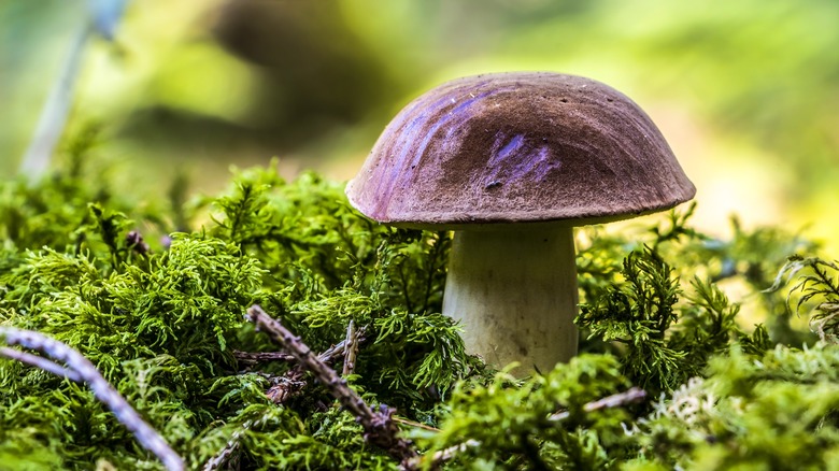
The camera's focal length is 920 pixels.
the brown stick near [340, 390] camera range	15cm
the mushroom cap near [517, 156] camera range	18cm
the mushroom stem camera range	21cm
